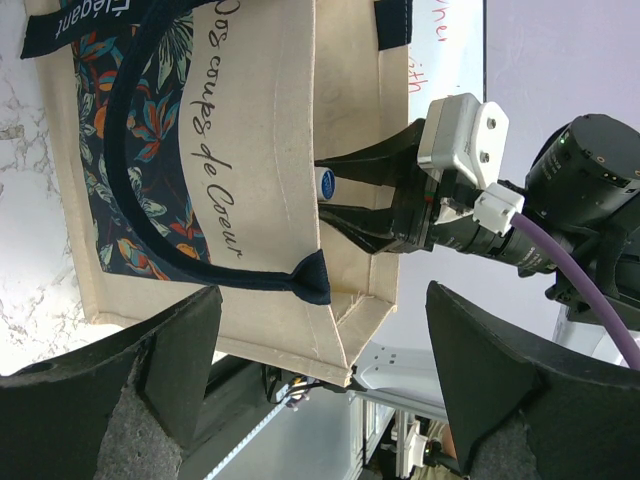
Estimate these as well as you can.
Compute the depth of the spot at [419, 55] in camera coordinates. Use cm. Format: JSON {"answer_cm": 66.1}
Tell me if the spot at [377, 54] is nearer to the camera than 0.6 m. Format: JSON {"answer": true}
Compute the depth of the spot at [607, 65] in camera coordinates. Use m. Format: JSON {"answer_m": 0.675}
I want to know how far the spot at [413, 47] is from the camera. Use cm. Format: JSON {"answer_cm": 65.3}
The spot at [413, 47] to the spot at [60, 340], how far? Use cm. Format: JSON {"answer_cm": 64.3}
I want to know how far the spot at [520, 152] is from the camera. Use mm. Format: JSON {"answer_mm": 762}
